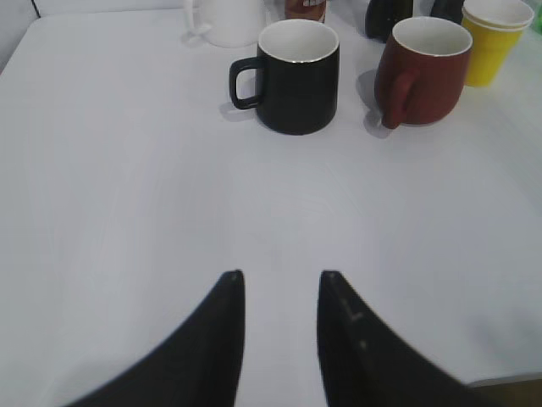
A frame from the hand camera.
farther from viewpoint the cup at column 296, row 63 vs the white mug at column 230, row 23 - the white mug
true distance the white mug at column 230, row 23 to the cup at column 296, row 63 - 20.1cm
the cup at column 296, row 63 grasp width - 10.7cm
